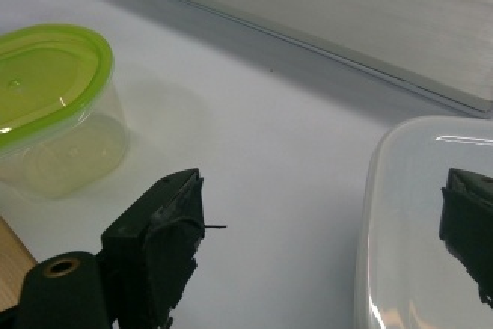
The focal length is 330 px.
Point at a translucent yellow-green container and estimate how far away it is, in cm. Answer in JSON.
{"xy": [50, 132], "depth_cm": 15.5}
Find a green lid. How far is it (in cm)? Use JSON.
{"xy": [41, 65], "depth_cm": 18.5}
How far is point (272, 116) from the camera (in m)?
0.238
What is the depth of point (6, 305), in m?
0.165
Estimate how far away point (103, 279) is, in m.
0.061
